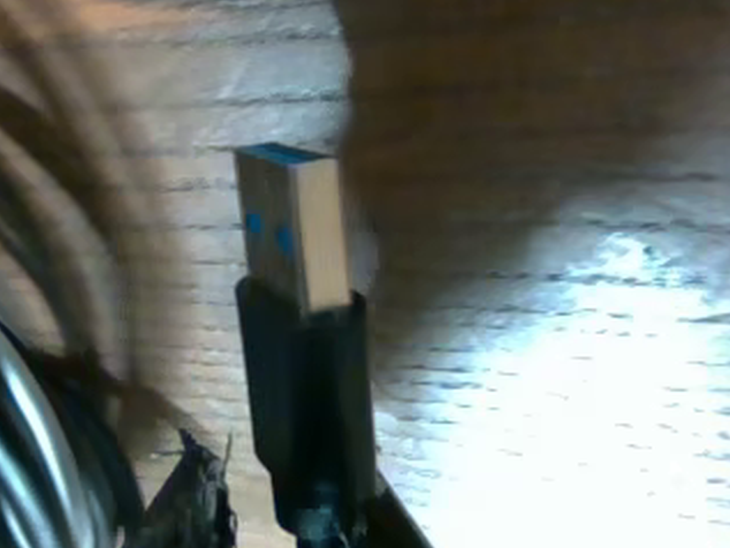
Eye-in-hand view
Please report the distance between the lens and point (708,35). Approx. 6.7 centimeters
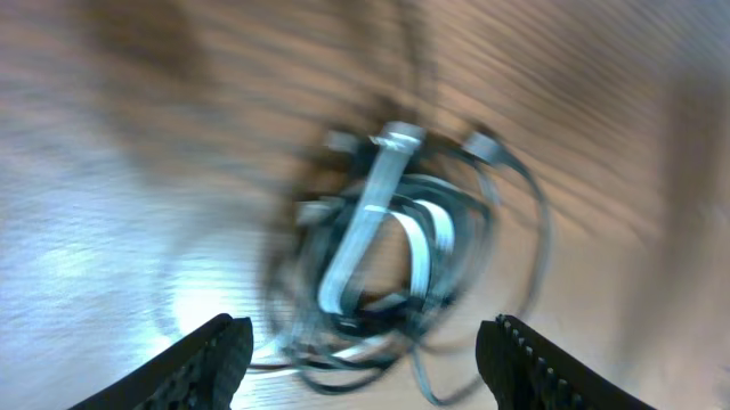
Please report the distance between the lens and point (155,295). Approx. 15.6 centimeters
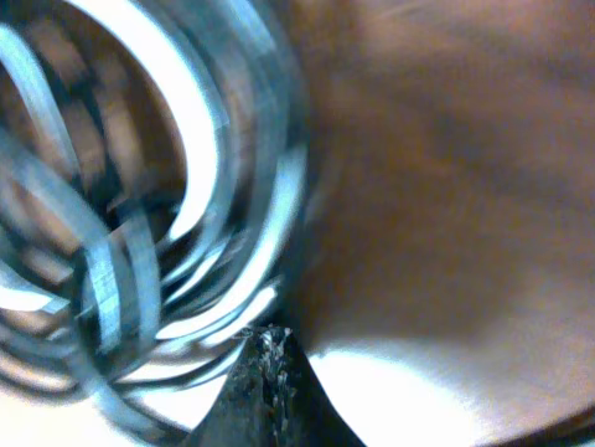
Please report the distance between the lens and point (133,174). Approx. 9.9 centimeters
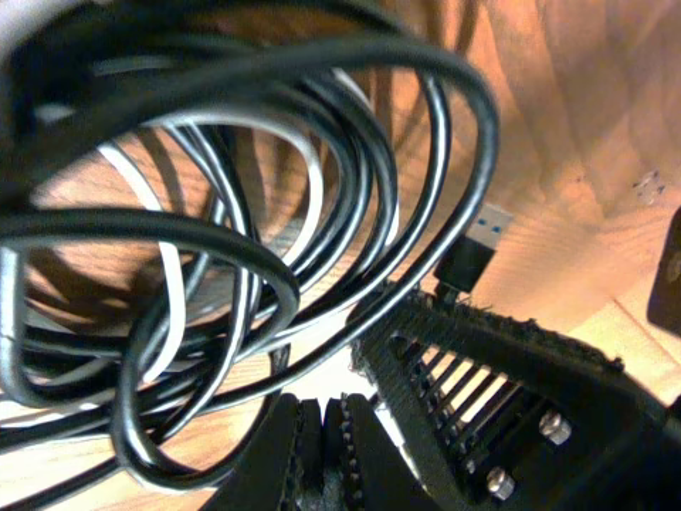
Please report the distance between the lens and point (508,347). Approx. 12.4 centimeters
